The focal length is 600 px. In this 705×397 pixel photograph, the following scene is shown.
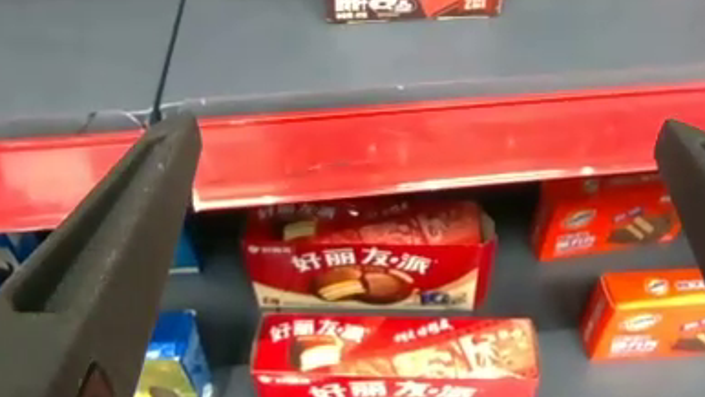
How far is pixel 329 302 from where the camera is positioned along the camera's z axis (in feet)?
2.180

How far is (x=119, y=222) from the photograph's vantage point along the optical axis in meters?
0.093

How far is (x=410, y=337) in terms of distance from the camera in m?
0.521

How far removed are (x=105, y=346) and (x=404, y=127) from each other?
0.204 metres

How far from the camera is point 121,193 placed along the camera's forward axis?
3.90 inches

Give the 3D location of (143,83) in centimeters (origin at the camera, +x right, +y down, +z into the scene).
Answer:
(-9.7, -5.4, 28.0)

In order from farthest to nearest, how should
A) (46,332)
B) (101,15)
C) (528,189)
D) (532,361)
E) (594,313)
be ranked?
(528,189) > (594,313) > (532,361) > (101,15) > (46,332)

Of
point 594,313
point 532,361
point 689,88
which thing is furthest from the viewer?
point 594,313

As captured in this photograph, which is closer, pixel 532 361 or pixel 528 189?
pixel 532 361

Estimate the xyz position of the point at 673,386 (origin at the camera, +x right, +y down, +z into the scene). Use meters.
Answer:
(0.322, 0.188, 0.591)

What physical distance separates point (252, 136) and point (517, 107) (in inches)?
4.81

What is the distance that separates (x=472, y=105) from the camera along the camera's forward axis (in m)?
0.270

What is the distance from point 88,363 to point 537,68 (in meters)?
0.245

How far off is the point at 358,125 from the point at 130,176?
0.176 metres

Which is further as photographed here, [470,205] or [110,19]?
[470,205]

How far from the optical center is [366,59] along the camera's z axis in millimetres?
285

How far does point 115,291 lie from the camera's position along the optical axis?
0.284 feet

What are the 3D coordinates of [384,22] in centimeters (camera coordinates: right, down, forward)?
(1.7, -9.2, 30.6)

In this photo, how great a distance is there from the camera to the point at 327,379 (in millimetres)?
515

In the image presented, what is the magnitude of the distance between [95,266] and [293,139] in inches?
7.45

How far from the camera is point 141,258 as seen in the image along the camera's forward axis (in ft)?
0.315

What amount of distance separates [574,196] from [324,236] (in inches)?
10.62

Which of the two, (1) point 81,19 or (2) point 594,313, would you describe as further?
(2) point 594,313
